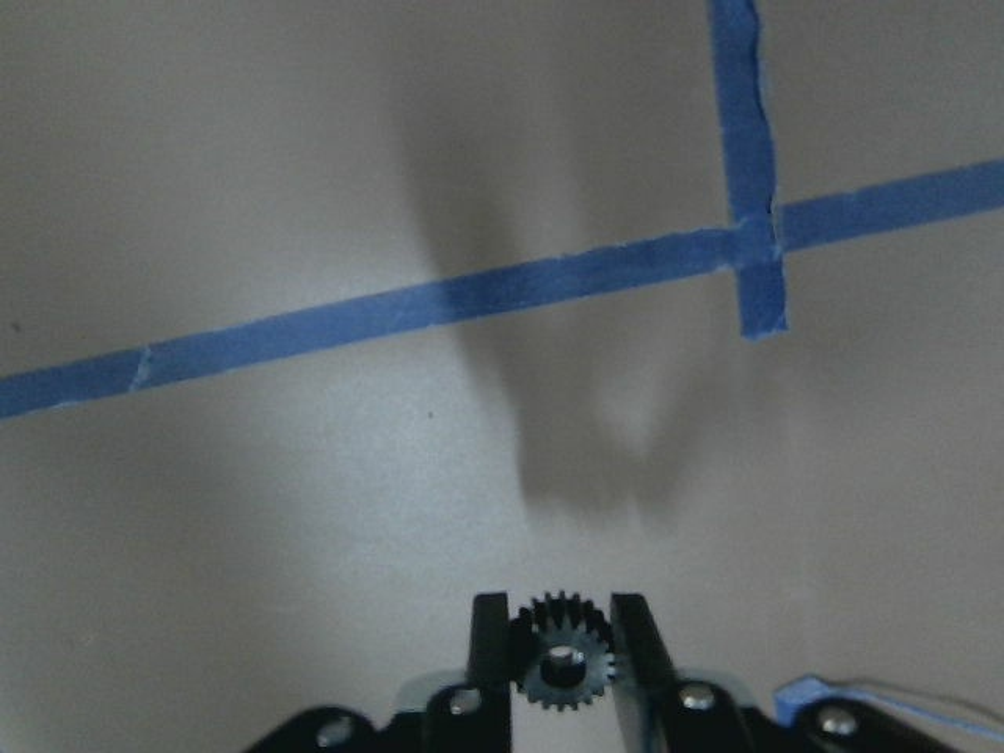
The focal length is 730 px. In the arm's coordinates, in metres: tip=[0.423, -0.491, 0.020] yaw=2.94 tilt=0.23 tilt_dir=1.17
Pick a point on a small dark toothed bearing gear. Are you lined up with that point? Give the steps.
Small dark toothed bearing gear: pixel (565, 667)
Going straight down, the gripper lands at: (558, 639)
Error right in the image: about 0.001 m
Error up in the image: about -0.001 m
Image right, in the arm's axes = (cos(yaw), sin(yaw)) = (cos(2.94), sin(2.94)) = (-0.980, 0.200)
Image up, in the arm's axes = (-sin(yaw), cos(yaw)) = (-0.200, -0.980)
Move = error right * image right + error up * image up = 0.001 * (-0.980, 0.200) + (-0.001) * (-0.200, -0.980) = (-0.001, 0.001) m
Target = tip + move = (0.423, -0.491) + (-0.001, 0.001) = (0.422, -0.490) m
Distance to move = sqrt((-0.001)^2 + 0.001^2) = 0.001 m
Lined up (within 0.02 m)? 0.001 < 0.02, so yes
